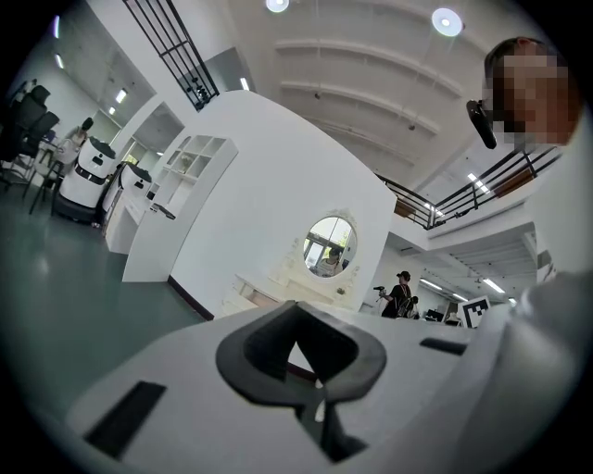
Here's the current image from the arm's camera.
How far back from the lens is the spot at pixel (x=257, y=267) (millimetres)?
Its depth is about 1278 millimetres.

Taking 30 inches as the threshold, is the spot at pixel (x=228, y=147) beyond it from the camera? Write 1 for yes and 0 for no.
1

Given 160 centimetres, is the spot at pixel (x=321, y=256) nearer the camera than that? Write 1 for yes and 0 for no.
1

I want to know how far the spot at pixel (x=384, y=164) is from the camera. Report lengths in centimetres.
It's 495.7 centimetres away.

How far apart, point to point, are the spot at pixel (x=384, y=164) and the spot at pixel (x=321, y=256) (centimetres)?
About 601.7 centimetres apart.

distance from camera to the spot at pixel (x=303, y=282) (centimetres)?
I'd estimate 116.5 centimetres.

